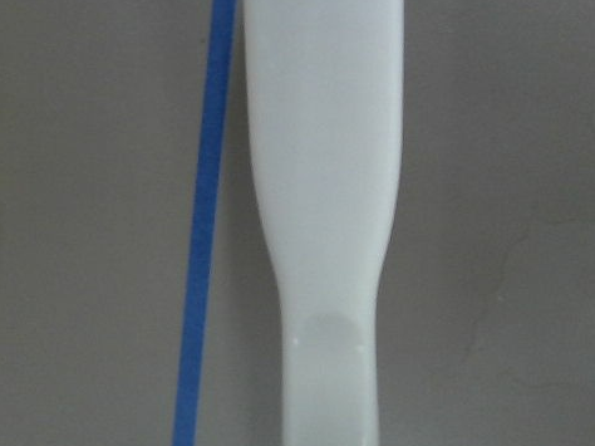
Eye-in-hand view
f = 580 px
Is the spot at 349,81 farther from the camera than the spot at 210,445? no
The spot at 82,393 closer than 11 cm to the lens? no
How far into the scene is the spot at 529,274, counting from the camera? 24.7 cm
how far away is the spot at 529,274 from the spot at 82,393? 20.4 cm
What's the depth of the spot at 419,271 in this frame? 24.9 cm
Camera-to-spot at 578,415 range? 25.4 cm
